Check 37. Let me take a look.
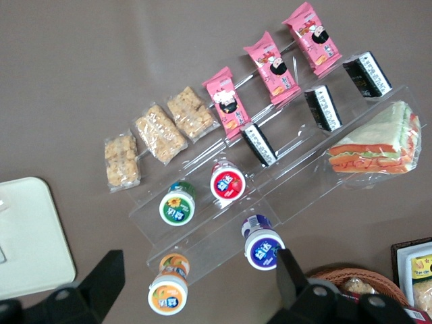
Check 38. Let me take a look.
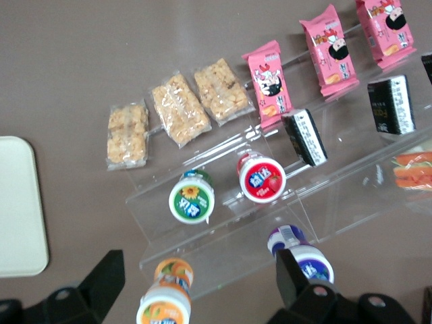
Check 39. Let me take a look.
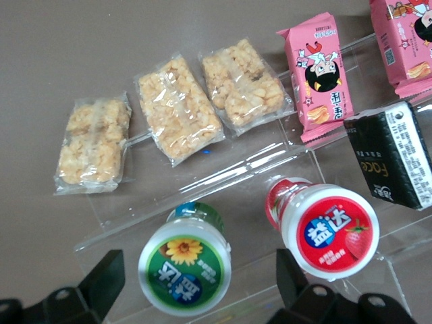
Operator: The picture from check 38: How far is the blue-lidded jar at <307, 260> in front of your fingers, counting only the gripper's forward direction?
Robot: Measured along the approach axis, the fingertips are short of the blue-lidded jar at <307, 260> by 101 mm.
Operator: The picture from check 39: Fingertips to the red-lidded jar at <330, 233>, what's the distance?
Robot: From the fingertips, the distance to the red-lidded jar at <330, 233> comes to 76 mm.
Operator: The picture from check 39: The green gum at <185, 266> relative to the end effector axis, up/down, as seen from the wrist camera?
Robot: The up/down offset of the green gum at <185, 266> from the tool axis, in the end effector's frame, is 6 mm down.
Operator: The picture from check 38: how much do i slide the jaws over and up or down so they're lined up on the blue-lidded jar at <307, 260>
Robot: In the plane normal to the approach direction, the tool must move to align with the blue-lidded jar at <307, 260> by 99 mm to the right and 60 mm down.
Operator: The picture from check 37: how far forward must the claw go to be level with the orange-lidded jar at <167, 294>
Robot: Along the tool axis, the orange-lidded jar at <167, 294> sits beyond the tool tip by 191 mm.
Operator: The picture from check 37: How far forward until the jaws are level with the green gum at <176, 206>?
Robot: In the gripper's forward direction, the gap from the tips to the green gum at <176, 206> measures 252 mm.
